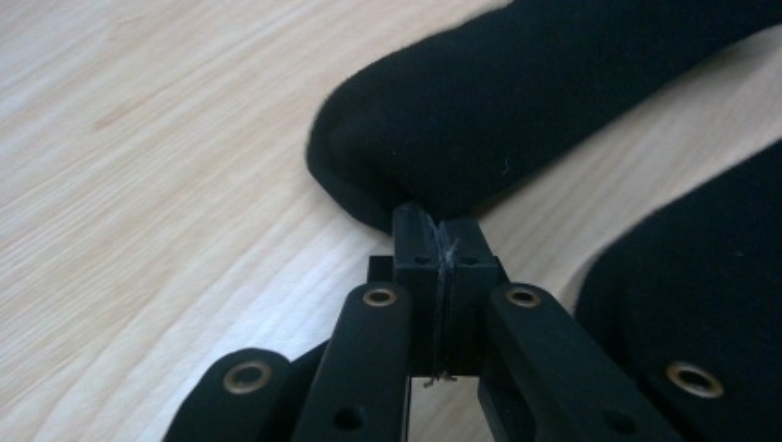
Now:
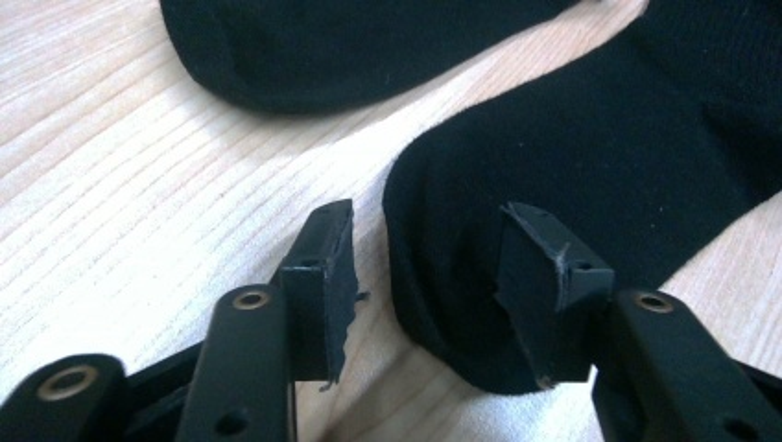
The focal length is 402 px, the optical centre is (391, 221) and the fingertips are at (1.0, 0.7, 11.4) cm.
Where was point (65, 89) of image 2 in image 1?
[258, 223]
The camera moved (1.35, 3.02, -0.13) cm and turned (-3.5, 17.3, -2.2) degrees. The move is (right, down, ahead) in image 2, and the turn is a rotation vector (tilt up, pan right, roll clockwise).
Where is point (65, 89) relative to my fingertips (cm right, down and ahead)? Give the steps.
In image 1: (258, 223)
Lens distortion: small
Without the rotation = (258, 223) rotated by (3.5, -17.3, 2.2) degrees = (103, 188)
Parallax in y = 188 - 89 = 99 px
Pixels from centre = 188 - 221 = -33 px
Depth = (focal length * move down - pixels from centre * move ahead) / parallax = (402 * 3.02 - (-33) * (-0.13)) / 99 = (1214.04 - 4.29) / 99 = 1209.75 / 99 = 12.2 cm
Right of the camera = (x - centre x) * depth / focal length = (65 - 391) * 12.2 / 402 = -9.9 cm
Down from the camera = (y - centre y) * depth / focal length = (89 - 221) * 12.2 / 402 = -4.0 cm
From the fingertips = (right, down, depth) - fingertips = (-9.9, -4.0, 12.2) - (1.0, 0.7, 11.4) = (-10.9, -4.7, 0.8) cm
Would the fingertips close on that exact spot? no
